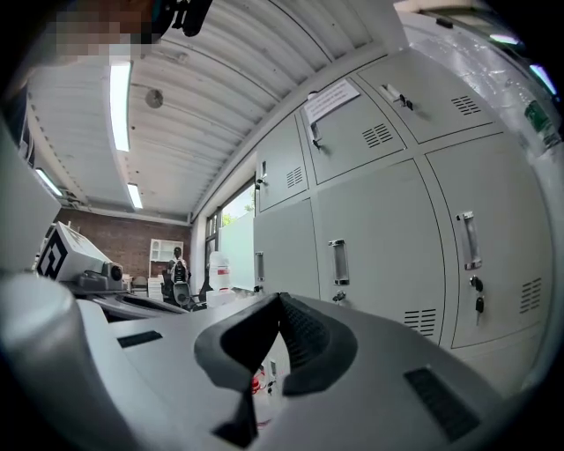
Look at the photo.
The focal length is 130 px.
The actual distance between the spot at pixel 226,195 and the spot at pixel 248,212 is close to 0.9 m.
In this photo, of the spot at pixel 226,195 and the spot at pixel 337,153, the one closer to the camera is the spot at pixel 337,153.
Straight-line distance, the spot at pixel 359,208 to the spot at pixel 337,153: 0.2 m.
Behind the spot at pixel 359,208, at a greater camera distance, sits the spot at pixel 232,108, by 0.9 m.
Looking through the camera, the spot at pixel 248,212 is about 2.2 m away.
